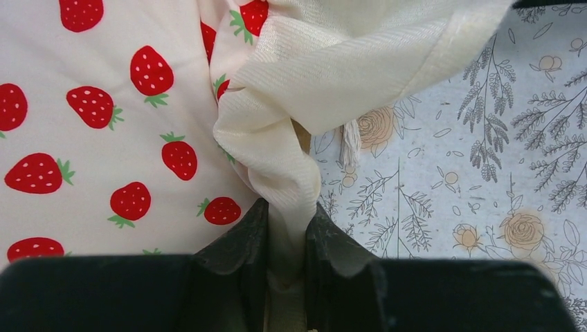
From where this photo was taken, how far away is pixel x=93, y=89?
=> It's 19.3 cm away.
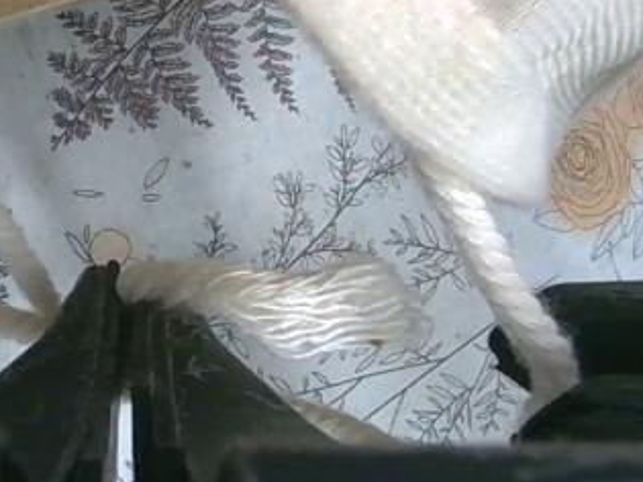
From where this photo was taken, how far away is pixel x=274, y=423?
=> It's 8.1 cm away.
